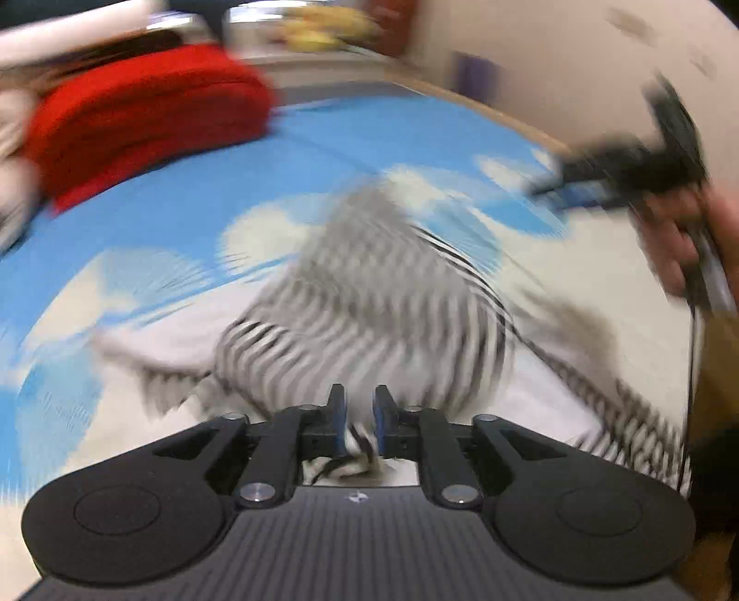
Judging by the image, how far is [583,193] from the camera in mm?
269

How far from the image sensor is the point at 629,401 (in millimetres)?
317

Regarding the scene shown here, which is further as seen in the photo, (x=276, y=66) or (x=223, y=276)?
(x=276, y=66)

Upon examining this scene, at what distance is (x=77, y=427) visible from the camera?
22.6cm

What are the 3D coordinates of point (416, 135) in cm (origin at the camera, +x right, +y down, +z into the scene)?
(14.4, -45.5, 81.4)

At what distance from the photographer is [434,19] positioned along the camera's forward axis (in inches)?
46.13

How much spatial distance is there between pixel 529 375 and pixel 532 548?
330 mm

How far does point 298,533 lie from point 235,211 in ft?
1.670

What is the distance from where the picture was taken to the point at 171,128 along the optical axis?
540 mm

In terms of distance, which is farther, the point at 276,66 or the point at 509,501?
the point at 276,66

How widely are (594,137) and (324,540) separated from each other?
1.619 meters

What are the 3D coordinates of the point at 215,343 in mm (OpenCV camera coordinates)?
(-141, 33, 310)

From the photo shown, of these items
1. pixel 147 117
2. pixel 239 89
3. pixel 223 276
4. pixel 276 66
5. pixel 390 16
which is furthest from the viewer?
pixel 390 16

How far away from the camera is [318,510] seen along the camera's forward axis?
5.5 centimetres

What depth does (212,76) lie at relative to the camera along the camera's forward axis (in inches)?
19.75

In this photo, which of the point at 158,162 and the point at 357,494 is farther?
the point at 158,162

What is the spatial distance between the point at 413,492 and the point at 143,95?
69.3 cm

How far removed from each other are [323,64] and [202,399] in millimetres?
1328

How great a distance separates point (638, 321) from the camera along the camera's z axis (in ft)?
1.388

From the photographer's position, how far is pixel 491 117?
106.7 centimetres

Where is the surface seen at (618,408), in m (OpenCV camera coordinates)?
(0.302, 0.117, 0.309)

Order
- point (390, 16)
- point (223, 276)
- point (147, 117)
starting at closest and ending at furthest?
1. point (223, 276)
2. point (147, 117)
3. point (390, 16)

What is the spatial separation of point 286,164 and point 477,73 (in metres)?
1.189
